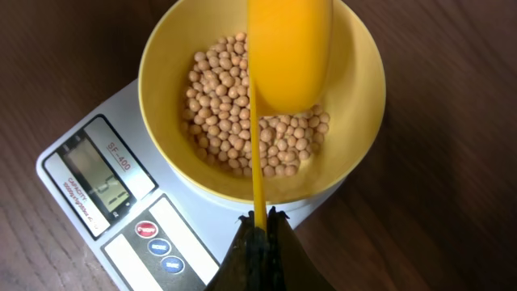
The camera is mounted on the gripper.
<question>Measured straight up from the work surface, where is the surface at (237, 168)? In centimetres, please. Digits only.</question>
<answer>4.6</answer>
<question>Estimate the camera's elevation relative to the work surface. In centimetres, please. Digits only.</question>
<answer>20.0</answer>
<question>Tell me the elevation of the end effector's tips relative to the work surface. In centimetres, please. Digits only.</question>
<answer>10.1</answer>
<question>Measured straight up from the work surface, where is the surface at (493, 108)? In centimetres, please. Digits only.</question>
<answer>0.0</answer>
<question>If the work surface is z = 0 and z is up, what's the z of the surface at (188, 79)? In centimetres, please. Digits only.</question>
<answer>5.4</answer>
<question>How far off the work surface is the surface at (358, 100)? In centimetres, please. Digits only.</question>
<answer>6.9</answer>
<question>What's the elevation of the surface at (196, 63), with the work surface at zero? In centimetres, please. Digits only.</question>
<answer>5.4</answer>
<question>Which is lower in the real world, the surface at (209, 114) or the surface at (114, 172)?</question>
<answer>surface at (114, 172)</answer>
